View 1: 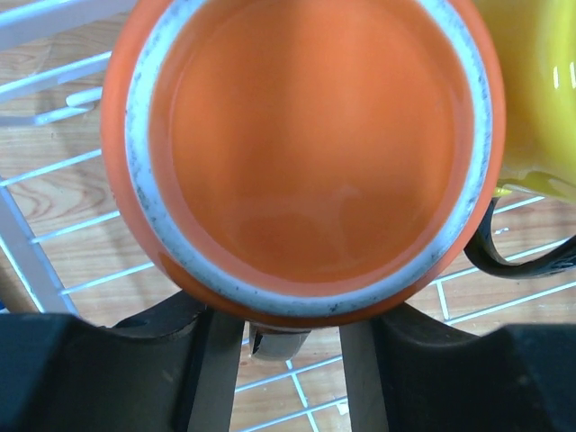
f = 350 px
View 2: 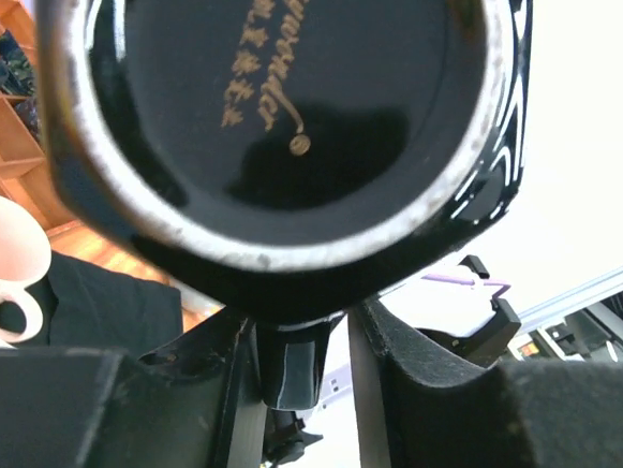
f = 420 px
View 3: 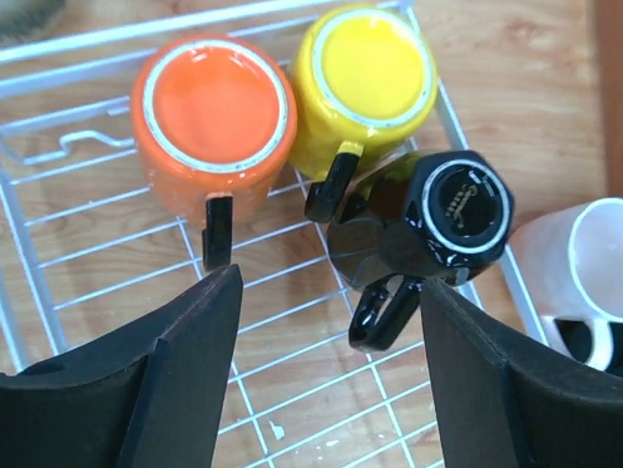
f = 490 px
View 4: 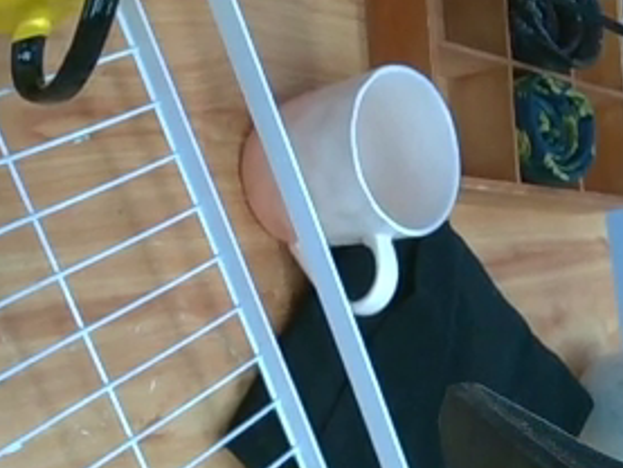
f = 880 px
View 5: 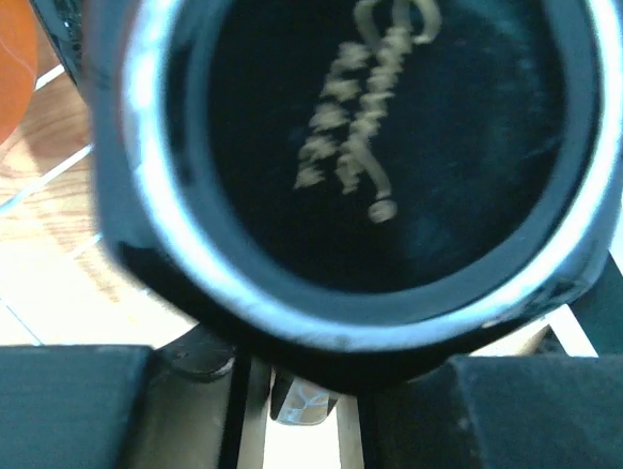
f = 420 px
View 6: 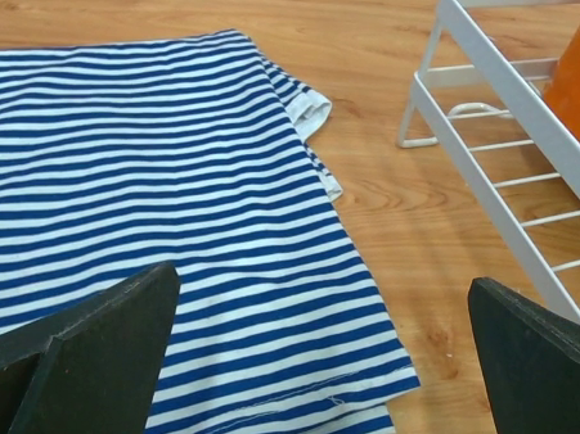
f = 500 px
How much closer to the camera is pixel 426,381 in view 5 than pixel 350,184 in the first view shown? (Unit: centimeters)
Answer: 3.0 centimetres
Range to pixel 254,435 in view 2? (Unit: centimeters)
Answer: 8.5 centimetres
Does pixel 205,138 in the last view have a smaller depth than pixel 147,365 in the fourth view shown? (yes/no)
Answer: Yes
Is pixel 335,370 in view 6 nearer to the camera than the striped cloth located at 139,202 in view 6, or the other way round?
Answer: Pixel 335,370 in view 6
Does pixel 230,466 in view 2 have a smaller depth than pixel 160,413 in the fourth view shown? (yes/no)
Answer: Yes
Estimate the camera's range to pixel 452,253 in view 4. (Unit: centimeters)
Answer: 57.7 centimetres
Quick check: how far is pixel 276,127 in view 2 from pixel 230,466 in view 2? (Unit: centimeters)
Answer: 6.3 centimetres
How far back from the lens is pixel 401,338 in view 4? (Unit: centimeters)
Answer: 52.9 centimetres
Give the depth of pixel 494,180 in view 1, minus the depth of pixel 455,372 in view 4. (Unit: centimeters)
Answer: -49.6 centimetres
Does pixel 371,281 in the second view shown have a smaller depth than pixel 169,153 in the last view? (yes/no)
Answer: Yes
